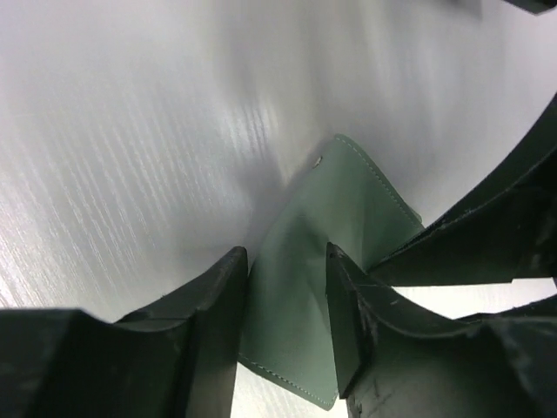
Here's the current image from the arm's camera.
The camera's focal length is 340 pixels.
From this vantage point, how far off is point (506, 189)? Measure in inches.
4.8
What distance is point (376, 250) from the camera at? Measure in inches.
6.4
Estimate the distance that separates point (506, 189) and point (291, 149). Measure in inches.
3.3
